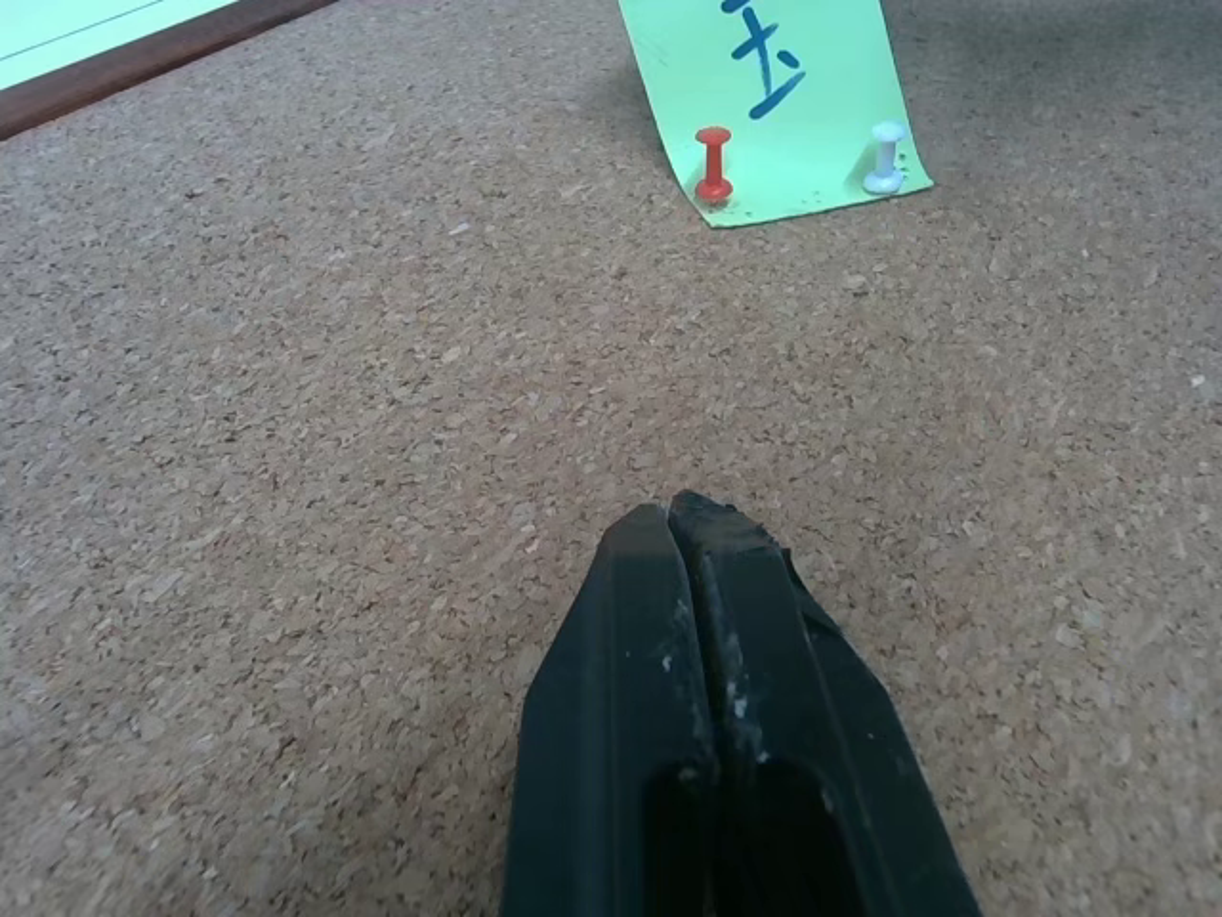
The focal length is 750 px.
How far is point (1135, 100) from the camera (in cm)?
18.1
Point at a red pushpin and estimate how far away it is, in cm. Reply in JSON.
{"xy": [711, 163], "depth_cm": 14.9}
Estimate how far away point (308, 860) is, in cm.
8.0
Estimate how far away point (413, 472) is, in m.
0.112
